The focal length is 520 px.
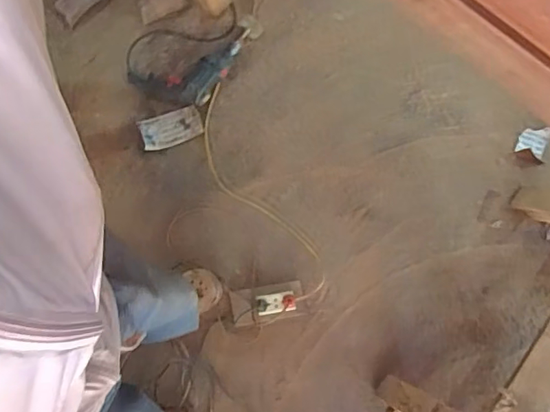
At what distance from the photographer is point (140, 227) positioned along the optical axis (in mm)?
1491

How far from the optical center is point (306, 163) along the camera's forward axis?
5.124ft

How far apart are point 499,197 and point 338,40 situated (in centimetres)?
67.4

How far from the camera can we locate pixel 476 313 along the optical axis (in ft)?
4.725

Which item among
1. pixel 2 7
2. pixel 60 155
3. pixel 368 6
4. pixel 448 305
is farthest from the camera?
pixel 368 6

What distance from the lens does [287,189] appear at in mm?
1540

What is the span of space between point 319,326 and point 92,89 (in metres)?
0.973

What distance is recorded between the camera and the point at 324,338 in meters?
1.439

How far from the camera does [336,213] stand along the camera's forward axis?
5.005 feet

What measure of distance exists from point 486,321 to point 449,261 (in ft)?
0.606

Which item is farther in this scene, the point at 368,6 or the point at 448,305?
the point at 368,6

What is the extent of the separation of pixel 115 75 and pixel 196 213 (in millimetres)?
499

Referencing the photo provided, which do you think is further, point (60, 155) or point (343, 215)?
point (343, 215)

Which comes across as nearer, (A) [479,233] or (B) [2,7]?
(B) [2,7]

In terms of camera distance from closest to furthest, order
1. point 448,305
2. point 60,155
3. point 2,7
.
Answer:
point 2,7, point 60,155, point 448,305

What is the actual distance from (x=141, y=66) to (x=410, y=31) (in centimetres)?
82.9

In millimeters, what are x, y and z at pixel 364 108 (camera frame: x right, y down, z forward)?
(270, -297, 1586)

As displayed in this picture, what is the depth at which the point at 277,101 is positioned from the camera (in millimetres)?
1606

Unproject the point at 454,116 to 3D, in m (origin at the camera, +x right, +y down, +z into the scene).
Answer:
(0.534, -0.267, 1.565)

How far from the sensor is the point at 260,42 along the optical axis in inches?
63.95

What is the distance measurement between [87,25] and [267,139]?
675mm

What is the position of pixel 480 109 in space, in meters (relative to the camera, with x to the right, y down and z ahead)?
(0.610, -0.287, 1.564)

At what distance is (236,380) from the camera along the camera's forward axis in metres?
1.421
